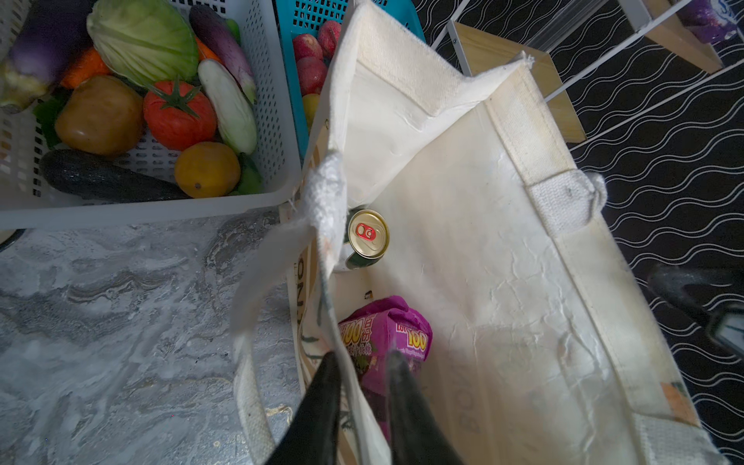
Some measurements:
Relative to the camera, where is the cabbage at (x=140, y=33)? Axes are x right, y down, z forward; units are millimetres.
(-239, -184, 276)
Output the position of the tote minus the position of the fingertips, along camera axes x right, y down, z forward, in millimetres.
(153, 73, 118)
